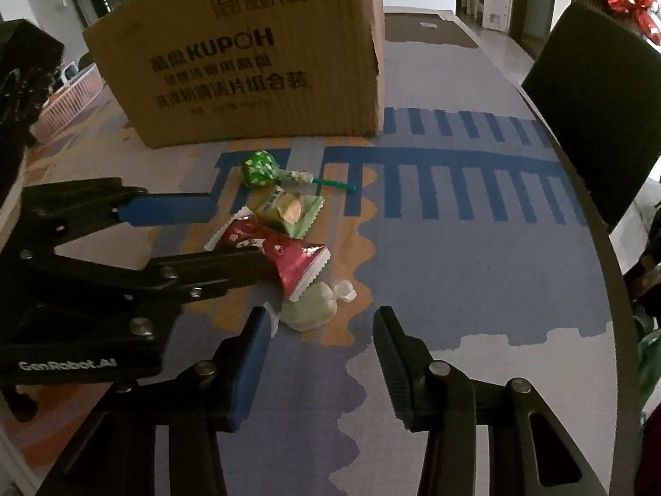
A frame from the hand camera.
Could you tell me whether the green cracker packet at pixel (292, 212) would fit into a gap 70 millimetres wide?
yes
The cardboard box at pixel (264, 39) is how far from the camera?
145 millimetres or so.
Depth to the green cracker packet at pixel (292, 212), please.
Roughly 162 millimetres from the viewpoint.
